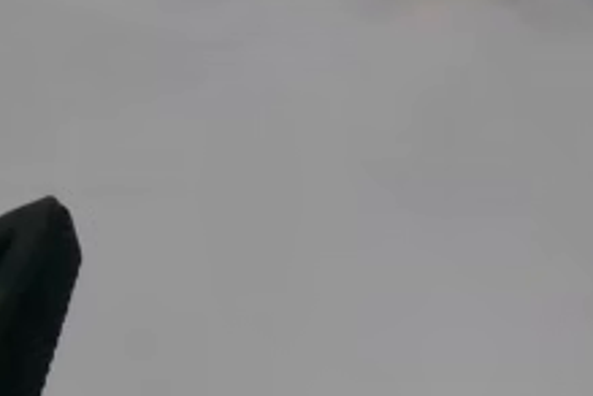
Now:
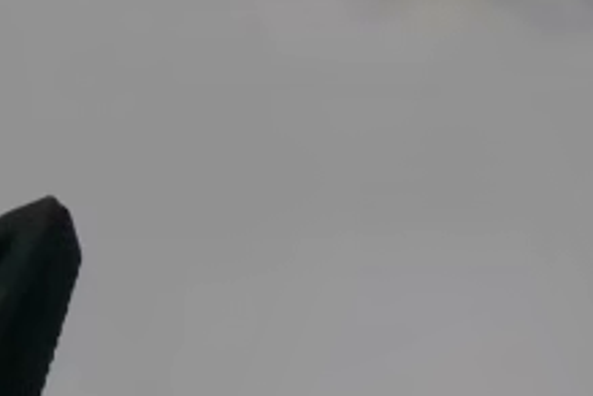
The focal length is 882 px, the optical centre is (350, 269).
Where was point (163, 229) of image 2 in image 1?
[168, 230]
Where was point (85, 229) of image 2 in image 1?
[85, 227]
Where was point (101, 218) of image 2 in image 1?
[105, 219]
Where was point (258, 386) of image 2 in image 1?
[262, 388]
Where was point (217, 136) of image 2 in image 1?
[222, 137]
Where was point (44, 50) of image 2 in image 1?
[48, 50]
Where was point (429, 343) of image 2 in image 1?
[433, 345]
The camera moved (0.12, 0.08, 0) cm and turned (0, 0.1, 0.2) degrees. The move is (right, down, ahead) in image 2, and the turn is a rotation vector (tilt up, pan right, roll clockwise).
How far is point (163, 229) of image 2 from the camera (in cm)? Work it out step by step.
Match in image 1: (168, 230)
Lens distortion: small
With the camera's turn undone = (168, 230) rotated by (0, -0.1, -0.2) degrees = (166, 231)
Shift in x = 166 - 163 = 3 px, too small to triangulate
Estimated depth ~ 33.2 cm
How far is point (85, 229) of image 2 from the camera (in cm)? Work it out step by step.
Match in image 1: (85, 227)
Lens distortion: small
With the camera's turn undone = (85, 227) rotated by (0, -0.1, -0.2) degrees = (83, 228)
Shift in x = 83 - 85 = -2 px, too small to triangulate
Estimated depth ~ 32.9 cm
